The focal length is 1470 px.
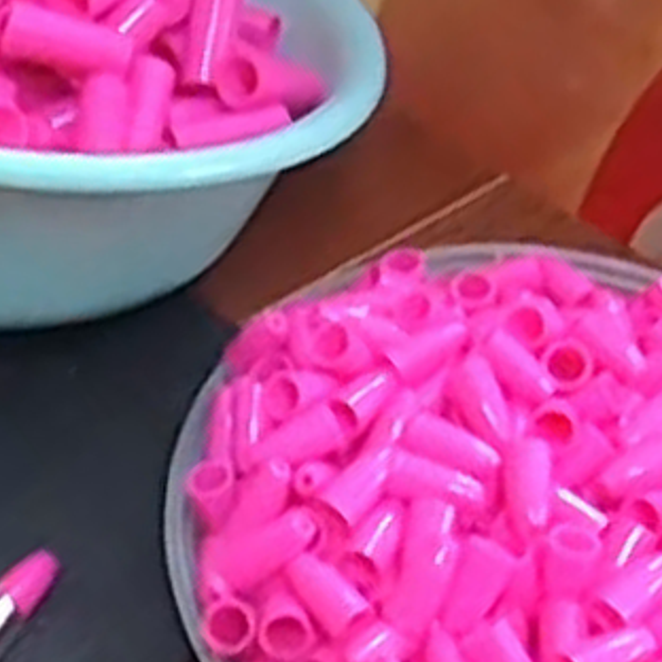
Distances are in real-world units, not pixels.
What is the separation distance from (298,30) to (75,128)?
126 mm

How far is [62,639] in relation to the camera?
0.424 meters

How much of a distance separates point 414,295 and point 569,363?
0.051 metres

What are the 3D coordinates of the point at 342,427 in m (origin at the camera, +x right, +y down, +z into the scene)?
(0.003, 0.027, 0.416)

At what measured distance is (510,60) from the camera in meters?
1.673

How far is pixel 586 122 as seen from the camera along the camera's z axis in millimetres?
1690

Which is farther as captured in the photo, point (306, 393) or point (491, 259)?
point (491, 259)

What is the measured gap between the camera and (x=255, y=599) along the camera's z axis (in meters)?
0.391

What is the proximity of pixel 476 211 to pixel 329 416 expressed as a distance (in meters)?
0.233

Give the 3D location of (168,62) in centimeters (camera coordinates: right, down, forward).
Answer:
(-5.7, -9.5, 51.8)

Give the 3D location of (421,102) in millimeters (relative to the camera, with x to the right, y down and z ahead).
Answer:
(102, -263, 1729)

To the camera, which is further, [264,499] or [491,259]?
[491,259]

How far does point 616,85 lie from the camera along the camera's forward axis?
5.385ft

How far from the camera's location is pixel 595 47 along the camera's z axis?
5.311 ft

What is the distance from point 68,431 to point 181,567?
10.2 centimetres

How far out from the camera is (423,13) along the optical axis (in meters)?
1.674

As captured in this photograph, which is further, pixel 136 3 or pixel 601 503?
pixel 136 3

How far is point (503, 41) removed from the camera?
165.9cm

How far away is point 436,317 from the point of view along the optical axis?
0.448m

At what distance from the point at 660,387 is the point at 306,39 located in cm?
21.2

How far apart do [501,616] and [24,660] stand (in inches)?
5.40
